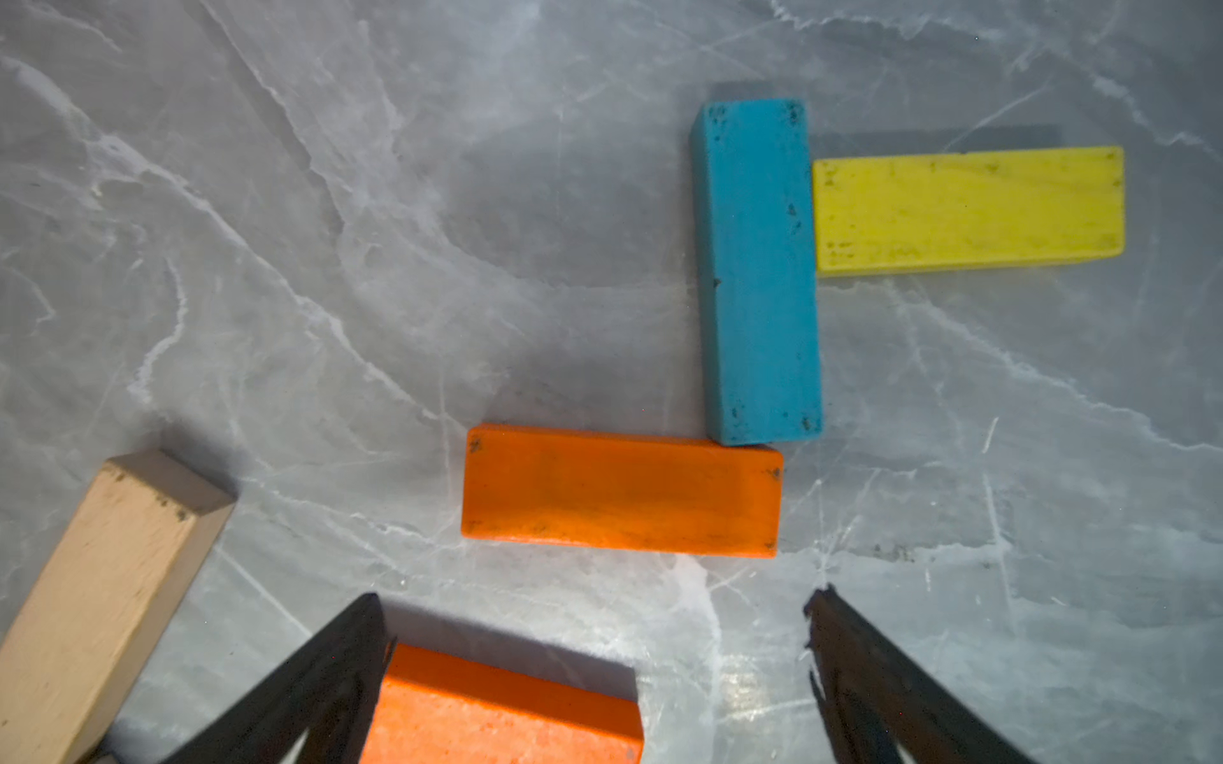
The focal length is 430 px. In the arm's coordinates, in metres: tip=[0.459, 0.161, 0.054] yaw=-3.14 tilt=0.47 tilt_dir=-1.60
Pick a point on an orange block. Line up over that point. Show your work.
Orange block: pixel (554, 486)
Where the gripper would land: (599, 545)
Error right in the picture ≈ -0.014 m
Error up in the picture ≈ 0.021 m
Picture right, in the arm's axes = (cos(yaw), sin(yaw)) = (cos(-3.14), sin(-3.14)) = (-1.000, -0.002)
Picture up, in the arm's axes = (-sin(yaw), cos(yaw)) = (0.002, -1.000)
Move = error right × picture right + error up × picture up = -0.014 × (-1.000, -0.002) + 0.021 × (0.002, -1.000) = (0.014, -0.021) m
New position = tip + move = (0.459, 0.161) + (0.014, -0.021) = (0.473, 0.140) m
Length of the move = √(0.014² + (-0.021)²) = 0.025 m
Already lined up (within 0.02 m)? 0.025 ≥ 0.02, so no
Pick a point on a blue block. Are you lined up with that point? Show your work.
Blue block: pixel (749, 136)
Where the gripper would land: (599, 545)
Error right in the picture ≈ 0.041 m
Error up in the picture ≈ 0.114 m
Picture right, in the arm's axes = (cos(yaw), sin(yaw)) = (cos(-3.14), sin(-3.14)) = (-1.000, -0.002)
Picture up, in the arm's axes = (-sin(yaw), cos(yaw)) = (0.002, -1.000)
Move = error right × picture right + error up × picture up = 0.041 × (-1.000, -0.002) + 0.114 × (0.002, -1.000) = (-0.041, -0.114) m
New position = tip + move = (0.459, 0.161) + (-0.041, -0.114) = (0.418, 0.047) m
Length of the move = √((-0.041)² + (-0.114)²) = 0.121 m
Lined up (within 0.02 m)? 0.121 ≥ 0.02, so no
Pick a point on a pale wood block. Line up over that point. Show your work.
Pale wood block: pixel (150, 516)
Where the gripper would land: (599, 545)
Error right in the picture ≈ -0.125 m
Error up in the picture ≈ 0.013 m
Picture right, in the arm's axes = (cos(yaw), sin(yaw)) = (cos(-3.14), sin(-3.14)) = (-1.000, -0.002)
Picture up, in the arm's axes = (-sin(yaw), cos(yaw)) = (0.002, -1.000)
Move = error right × picture right + error up × picture up = -0.125 × (-1.000, -0.002) + 0.013 × (0.002, -1.000) = (0.125, -0.013) m
New position = tip + move = (0.459, 0.161) + (0.125, -0.013) = (0.584, 0.148) m
Length of the move = √(0.125² + (-0.013)²) = 0.126 m
Already lined up (within 0.02 m)? 0.126 ≥ 0.02, so no
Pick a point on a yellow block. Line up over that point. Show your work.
Yellow block: pixel (991, 208)
Where the gripper would land: (599, 545)
Error right in the picture ≈ 0.111 m
Error up in the picture ≈ 0.096 m
Picture right, in the arm's axes = (cos(yaw), sin(yaw)) = (cos(-3.14), sin(-3.14)) = (-1.000, -0.002)
Picture up, in the arm's axes = (-sin(yaw), cos(yaw)) = (0.002, -1.000)
Move = error right × picture right + error up × picture up = 0.111 × (-1.000, -0.002) + 0.096 × (0.002, -1.000) = (-0.111, -0.096) m
New position = tip + move = (0.459, 0.161) + (-0.111, -0.096) = (0.348, 0.065) m
Length of the move = √((-0.111)² + (-0.096)²) = 0.147 m
Already lined up (within 0.02 m)? 0.147 ≥ 0.02, so no
